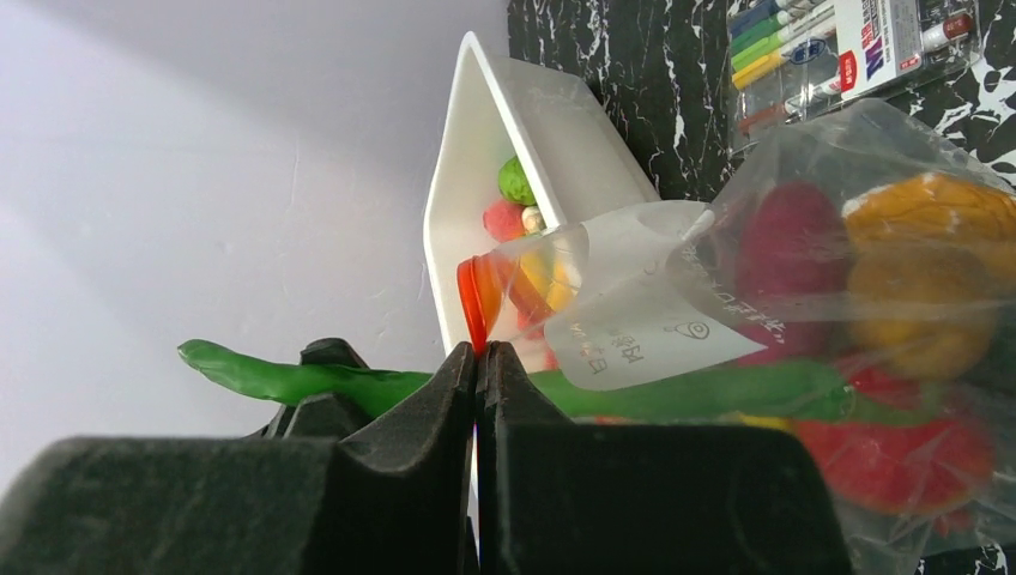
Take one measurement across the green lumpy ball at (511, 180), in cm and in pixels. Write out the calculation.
Real span ~ 5.5 cm
Endpoints: (505, 164), (522, 205)
Span in pixels = sqrt((522 - 505)**2 + (205 - 164)**2) = 44 px
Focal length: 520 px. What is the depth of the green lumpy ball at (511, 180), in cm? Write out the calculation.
Distance from the camera = focal length * real span / span in pixels = 520 * 5.5 / 44 = 65.0 cm
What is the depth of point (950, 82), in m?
0.261
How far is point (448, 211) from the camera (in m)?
0.727
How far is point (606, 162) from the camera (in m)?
0.464
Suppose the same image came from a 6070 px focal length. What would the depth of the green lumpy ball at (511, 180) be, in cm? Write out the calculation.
Distance from the camera = focal length * real span / span in pixels = 6070 * 5.5 / 44 = 758.8 cm
